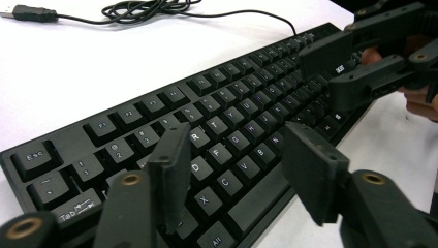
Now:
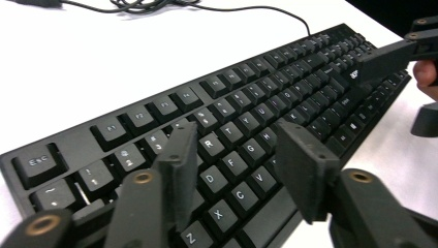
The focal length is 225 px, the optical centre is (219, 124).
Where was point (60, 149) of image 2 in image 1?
[55, 145]
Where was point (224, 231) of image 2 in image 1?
[210, 215]
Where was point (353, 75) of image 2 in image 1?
[339, 70]
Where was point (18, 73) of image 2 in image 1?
[17, 82]
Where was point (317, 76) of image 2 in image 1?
[302, 72]
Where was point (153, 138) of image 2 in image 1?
[141, 133]
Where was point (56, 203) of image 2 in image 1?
[51, 192]
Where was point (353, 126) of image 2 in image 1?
[338, 117]
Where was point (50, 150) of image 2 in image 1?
[46, 146]
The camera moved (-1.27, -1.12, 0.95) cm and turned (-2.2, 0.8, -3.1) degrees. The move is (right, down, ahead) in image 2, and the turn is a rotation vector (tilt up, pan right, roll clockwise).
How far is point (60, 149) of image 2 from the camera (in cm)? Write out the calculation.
Match in image 1: (55, 145)
Lens distortion: small
Without the rotation = (55, 145) rotated by (2.2, -0.8, 3.1) degrees = (50, 127)
Disparity in y = 127 − 149 = -22 px
Pixels from centre = 127 − 124 = 3 px
Depth = (focal length × move down − pixels from centre × move ahead) ÷ disparity = (225 × (-1.12) − 3 × 0.95) ÷ (-22) = (-252 − 2.85) ÷ (-22) = -254.85 ÷ (-22) = 11.6 cm
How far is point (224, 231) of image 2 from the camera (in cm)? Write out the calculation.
Match in image 1: (210, 215)
Lens distortion: small
Without the rotation = (210, 215) rotated by (2.2, -0.8, 3.1) degrees = (202, 204)
Disparity in y = 204 − 231 = -27 px
Pixels from centre = 204 − 124 = 80 px
Depth = (focal length × move down − pixels from centre × move ahead) ÷ disparity = (225 × (-1.12) − 80 × 0.95) ÷ (-27) = (-252 − 76) ÷ (-27) = -328 ÷ (-27) = 12.1 cm
